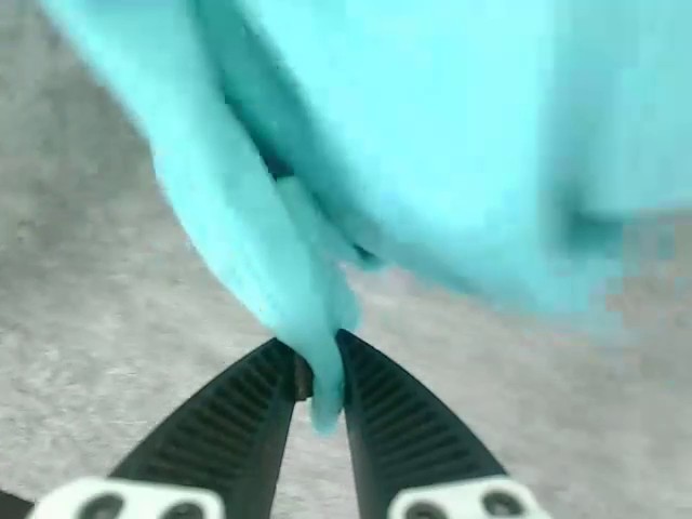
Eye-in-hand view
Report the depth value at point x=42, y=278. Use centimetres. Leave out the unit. 18.4
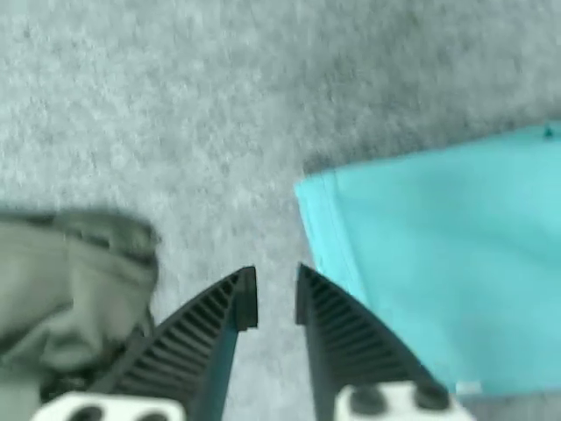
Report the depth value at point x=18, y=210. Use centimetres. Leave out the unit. 22.5
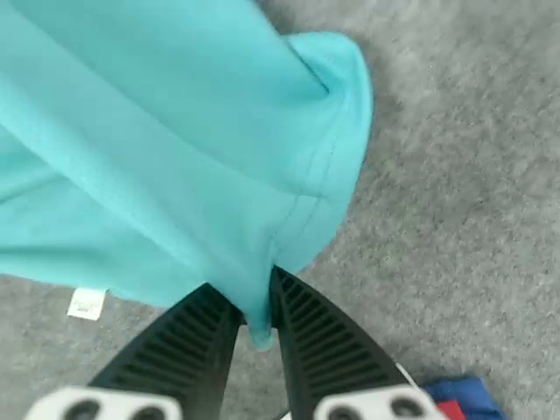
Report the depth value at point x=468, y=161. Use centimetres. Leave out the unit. 22.4
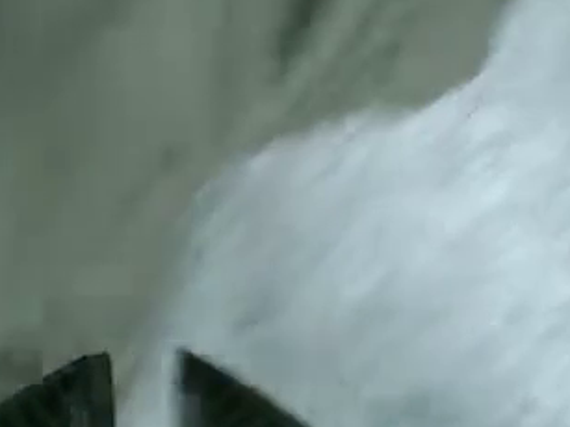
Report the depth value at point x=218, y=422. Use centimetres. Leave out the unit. 11.5
